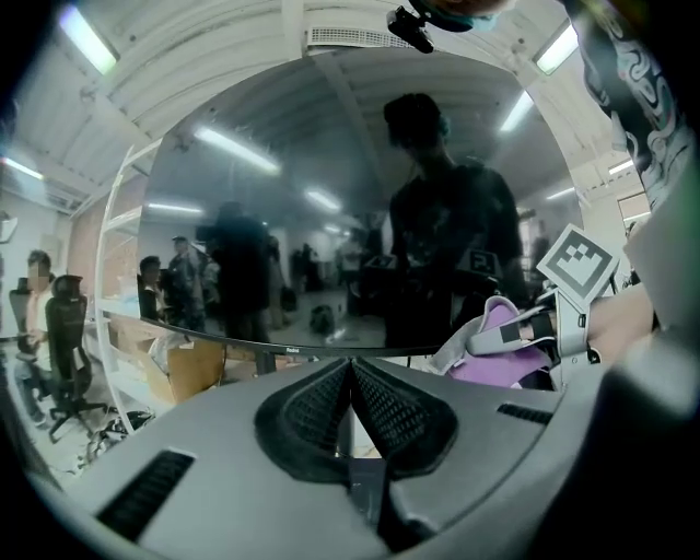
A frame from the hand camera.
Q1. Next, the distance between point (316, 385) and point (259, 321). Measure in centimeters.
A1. About 24.1 centimeters apart.

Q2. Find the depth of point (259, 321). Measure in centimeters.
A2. That's 26.6 centimeters.

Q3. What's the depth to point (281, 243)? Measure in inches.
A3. The depth is 10.3 inches.

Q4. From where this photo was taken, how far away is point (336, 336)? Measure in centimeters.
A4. 25.5 centimeters.

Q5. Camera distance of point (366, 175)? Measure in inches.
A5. Somewhere near 9.7 inches.

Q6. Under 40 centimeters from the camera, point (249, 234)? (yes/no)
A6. yes

